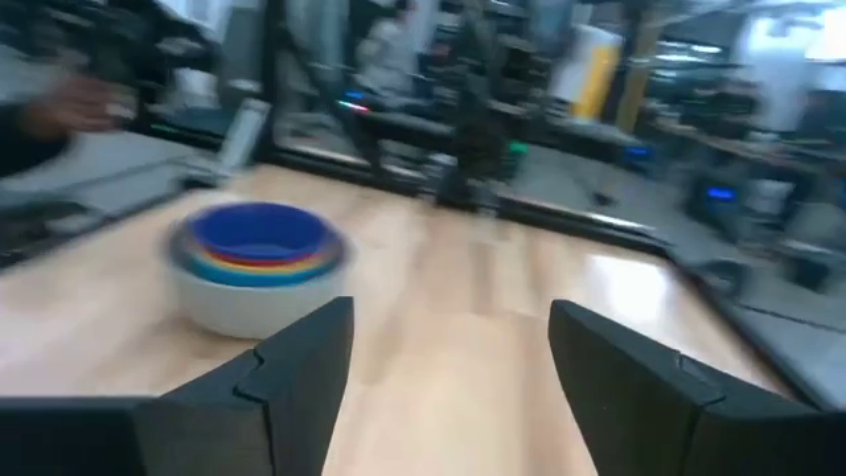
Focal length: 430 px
approach-axis distance from fingertips to the blue bowl at (259,230): 29 centimeters
